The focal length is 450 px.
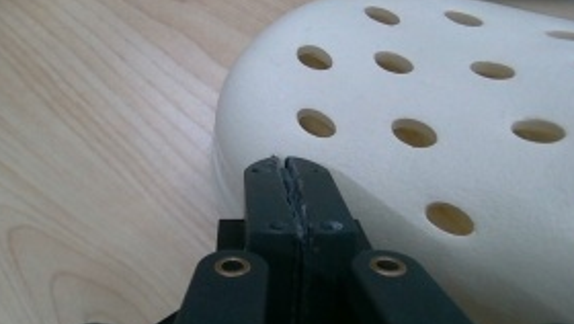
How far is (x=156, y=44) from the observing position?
0.680 ft

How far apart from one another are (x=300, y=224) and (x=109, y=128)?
5.28 inches

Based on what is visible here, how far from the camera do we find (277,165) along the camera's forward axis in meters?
0.107

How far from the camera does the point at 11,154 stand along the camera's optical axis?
185 millimetres

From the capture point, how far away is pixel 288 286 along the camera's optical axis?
80 mm

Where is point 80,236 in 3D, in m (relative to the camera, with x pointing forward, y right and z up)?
(0.167, -0.081, -0.029)

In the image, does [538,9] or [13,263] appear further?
[538,9]

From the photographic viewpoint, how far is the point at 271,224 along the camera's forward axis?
0.266ft

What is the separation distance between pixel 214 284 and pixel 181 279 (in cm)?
9.8

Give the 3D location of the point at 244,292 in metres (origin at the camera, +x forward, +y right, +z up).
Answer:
(0.065, -0.006, -0.019)

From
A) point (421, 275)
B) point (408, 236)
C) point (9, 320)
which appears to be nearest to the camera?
point (421, 275)

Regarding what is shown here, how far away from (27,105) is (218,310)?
7.15 inches

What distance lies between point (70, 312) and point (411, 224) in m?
0.126

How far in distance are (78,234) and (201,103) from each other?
74 mm

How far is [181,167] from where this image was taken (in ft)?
0.583

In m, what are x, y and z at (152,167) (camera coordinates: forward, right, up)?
(0.178, -0.055, -0.002)

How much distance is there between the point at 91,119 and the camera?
0.191 m

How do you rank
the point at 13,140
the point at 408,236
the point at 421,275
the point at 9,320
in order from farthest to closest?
the point at 13,140, the point at 9,320, the point at 408,236, the point at 421,275

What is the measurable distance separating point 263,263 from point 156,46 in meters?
0.163

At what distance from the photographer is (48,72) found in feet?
0.671

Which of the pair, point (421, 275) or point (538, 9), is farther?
point (538, 9)

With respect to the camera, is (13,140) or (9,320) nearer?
(9,320)

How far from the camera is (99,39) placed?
21.1 centimetres
